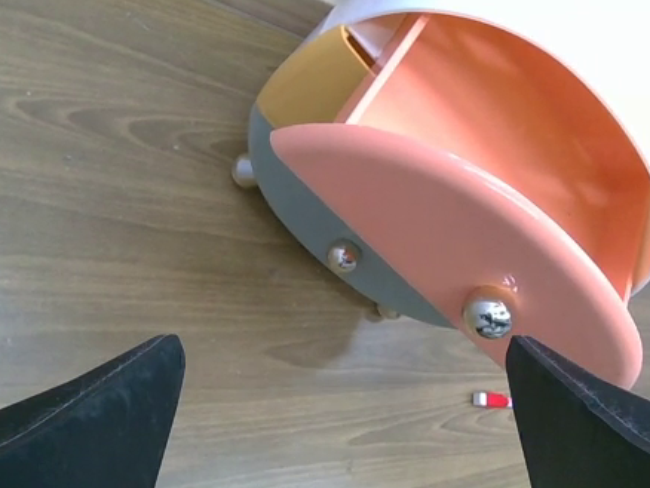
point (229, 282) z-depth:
40.3 cm.
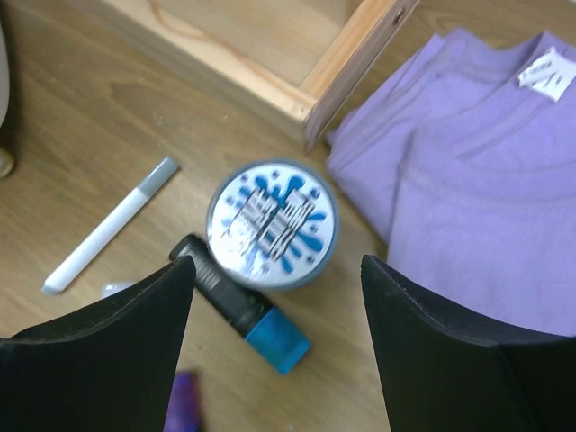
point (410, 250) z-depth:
19.9 cm.
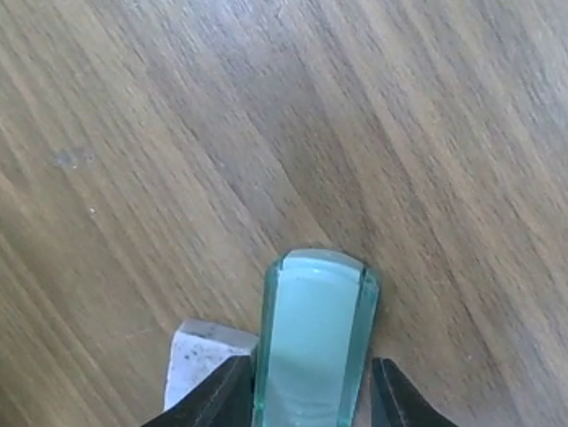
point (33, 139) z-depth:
16.9 cm.
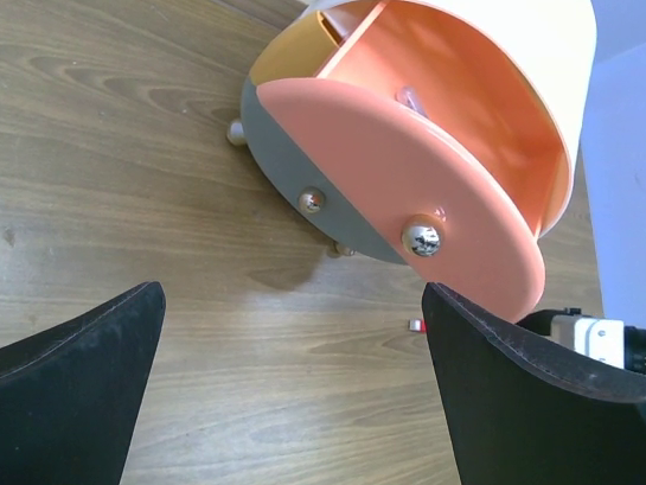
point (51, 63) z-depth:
33.5 cm.
